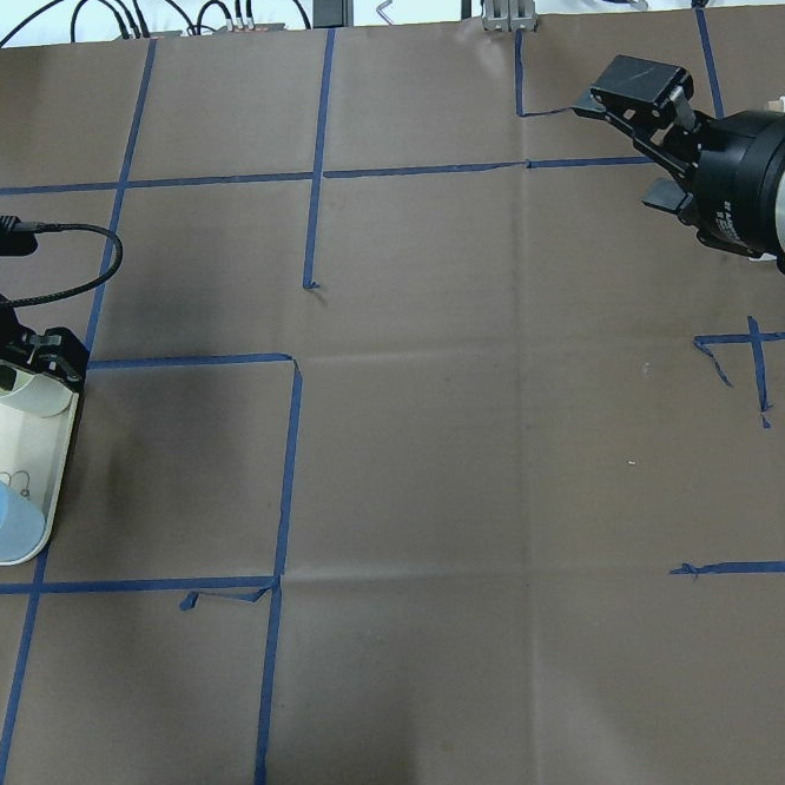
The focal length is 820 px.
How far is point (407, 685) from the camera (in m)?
0.75
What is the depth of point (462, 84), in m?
1.04
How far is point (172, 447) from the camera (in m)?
0.86
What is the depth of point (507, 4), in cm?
102.6
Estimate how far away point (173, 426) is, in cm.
87.0
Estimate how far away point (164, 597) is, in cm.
79.8
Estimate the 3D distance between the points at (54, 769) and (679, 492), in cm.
62.7
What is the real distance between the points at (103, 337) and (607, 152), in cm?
61.7
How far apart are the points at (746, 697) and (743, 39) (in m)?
0.78
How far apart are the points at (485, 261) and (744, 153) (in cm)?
52.8
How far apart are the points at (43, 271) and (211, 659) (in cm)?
50.1
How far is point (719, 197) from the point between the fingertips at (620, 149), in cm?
14.3
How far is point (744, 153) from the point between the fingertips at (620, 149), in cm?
15.1
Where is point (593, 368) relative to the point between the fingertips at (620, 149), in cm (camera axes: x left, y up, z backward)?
-1.3, -15.4, -30.0
